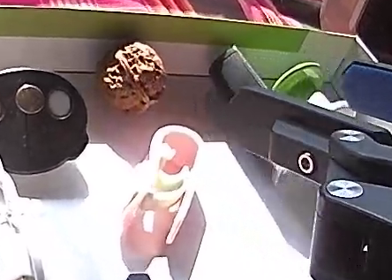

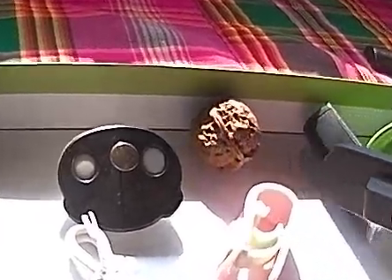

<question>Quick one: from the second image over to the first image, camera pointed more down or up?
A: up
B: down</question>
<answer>B</answer>
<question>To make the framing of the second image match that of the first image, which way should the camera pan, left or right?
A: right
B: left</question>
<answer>A</answer>
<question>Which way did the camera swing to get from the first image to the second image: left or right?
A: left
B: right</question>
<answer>A</answer>
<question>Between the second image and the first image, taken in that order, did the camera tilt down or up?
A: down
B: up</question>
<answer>A</answer>
